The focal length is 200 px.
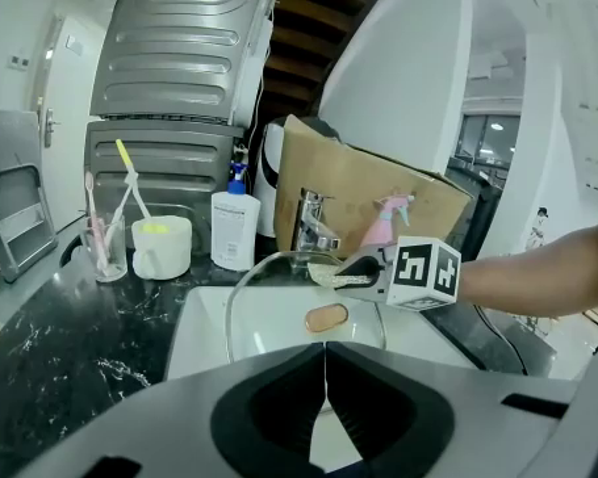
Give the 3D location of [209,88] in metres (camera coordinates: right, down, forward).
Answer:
(-0.276, -0.451, 0.502)

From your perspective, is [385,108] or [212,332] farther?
[385,108]

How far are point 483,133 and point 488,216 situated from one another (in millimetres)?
4912

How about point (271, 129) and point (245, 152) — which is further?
point (271, 129)

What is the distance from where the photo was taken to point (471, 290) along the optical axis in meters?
0.217

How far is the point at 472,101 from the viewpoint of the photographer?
3466 mm

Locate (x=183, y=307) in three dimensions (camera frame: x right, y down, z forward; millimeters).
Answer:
(-179, 104, 277)

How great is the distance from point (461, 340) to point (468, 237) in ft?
4.325

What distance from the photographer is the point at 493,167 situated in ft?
11.218

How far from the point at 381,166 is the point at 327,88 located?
6.955 feet

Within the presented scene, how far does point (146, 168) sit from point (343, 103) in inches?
66.58

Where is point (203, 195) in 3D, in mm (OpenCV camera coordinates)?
(-314, -145, 621)

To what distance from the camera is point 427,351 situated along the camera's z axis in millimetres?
281

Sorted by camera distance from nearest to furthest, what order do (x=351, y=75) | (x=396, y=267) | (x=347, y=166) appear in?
(x=396, y=267) → (x=347, y=166) → (x=351, y=75)

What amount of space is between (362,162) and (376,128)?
960 mm

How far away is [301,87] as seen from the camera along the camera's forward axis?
184.6 cm

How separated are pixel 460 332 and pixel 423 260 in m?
0.255

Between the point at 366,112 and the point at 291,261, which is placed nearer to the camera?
the point at 291,261

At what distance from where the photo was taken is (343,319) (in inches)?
11.56

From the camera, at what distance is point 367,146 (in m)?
1.224

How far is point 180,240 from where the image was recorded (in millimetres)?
316

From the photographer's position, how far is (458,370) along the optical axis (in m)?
0.053

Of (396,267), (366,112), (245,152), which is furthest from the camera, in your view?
(366,112)
